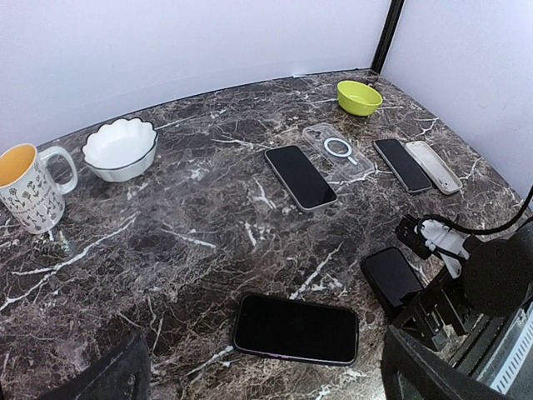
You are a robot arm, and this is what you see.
For the fingertips to be even with the mug, the arm must advance twenty-two centimetres.
Compared with the jaws, the mug is off to the left.
